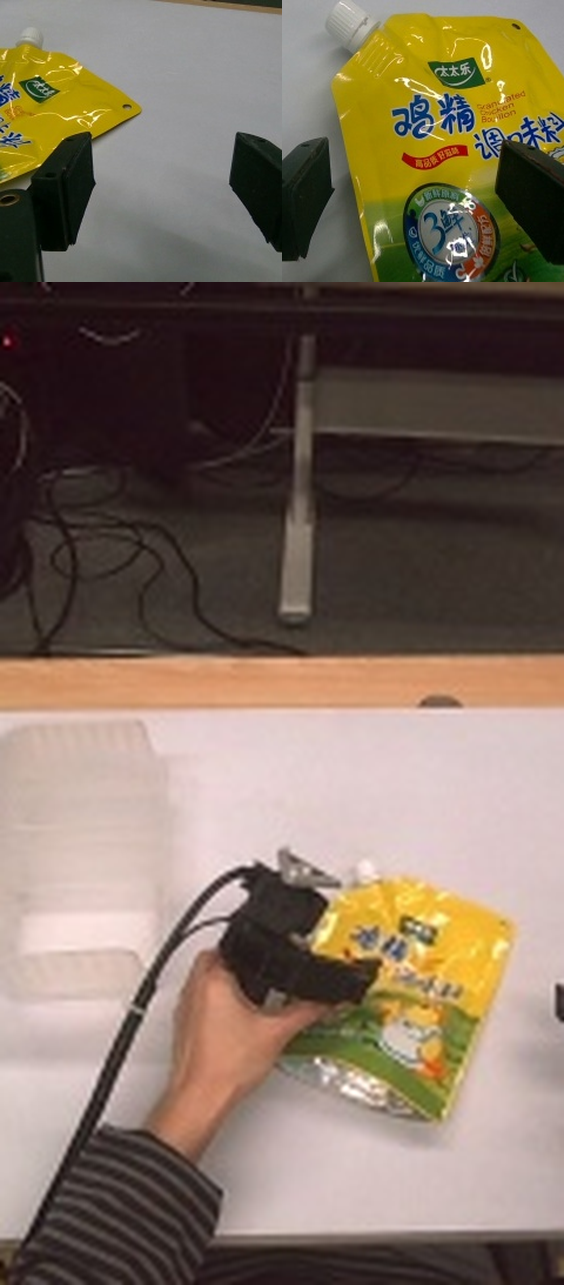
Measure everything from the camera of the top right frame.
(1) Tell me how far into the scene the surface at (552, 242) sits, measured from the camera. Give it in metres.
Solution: 0.082 m or so.
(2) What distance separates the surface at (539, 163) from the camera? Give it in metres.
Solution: 0.088 m, roughly.
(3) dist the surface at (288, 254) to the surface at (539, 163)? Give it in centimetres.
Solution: Roughly 8.2 cm in a straight line.
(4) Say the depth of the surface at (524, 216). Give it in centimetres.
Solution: About 9.4 cm.
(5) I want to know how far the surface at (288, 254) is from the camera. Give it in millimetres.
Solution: The camera is 67 mm from the surface at (288, 254).
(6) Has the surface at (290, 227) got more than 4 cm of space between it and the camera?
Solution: Yep.
